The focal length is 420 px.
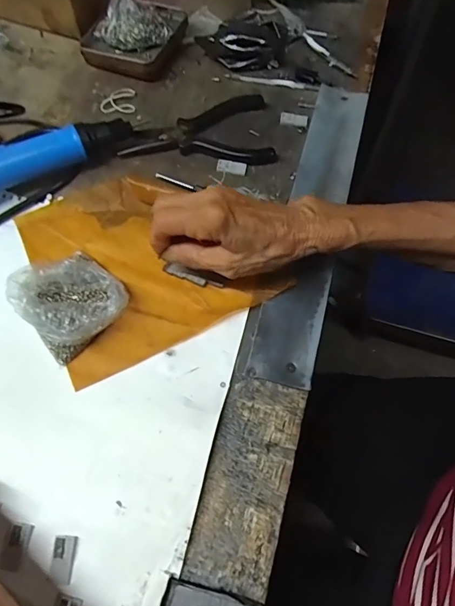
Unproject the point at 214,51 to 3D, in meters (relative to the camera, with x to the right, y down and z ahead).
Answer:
(-0.015, -0.289, 0.492)

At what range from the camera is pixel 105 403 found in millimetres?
319

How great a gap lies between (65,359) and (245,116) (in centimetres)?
30.8

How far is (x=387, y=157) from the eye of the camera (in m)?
1.385

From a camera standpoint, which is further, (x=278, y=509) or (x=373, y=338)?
(x=373, y=338)

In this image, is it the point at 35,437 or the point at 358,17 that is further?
the point at 358,17

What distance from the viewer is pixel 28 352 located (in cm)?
34.4

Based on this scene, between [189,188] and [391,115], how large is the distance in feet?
3.711

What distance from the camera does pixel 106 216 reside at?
0.402 m

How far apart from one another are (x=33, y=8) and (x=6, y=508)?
55.8 centimetres

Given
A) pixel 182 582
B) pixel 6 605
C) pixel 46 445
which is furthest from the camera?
pixel 46 445

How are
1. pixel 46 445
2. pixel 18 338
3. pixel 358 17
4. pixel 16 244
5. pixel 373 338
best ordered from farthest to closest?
pixel 373 338 → pixel 358 17 → pixel 16 244 → pixel 18 338 → pixel 46 445

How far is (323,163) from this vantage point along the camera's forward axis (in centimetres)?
41.8

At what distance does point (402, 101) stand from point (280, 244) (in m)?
1.198

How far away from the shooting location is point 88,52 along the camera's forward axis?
1.621 feet

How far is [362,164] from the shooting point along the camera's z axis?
1394 millimetres

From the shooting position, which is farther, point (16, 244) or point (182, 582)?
point (16, 244)

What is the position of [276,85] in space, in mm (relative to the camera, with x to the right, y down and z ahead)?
(55, -248, 486)

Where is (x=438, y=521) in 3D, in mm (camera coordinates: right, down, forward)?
(159, 165, 316)

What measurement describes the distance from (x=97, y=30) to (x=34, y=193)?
234 millimetres

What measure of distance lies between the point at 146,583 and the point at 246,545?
6.8 cm

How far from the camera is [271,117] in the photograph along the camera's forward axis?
0.467 m

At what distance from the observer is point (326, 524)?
40.9 cm
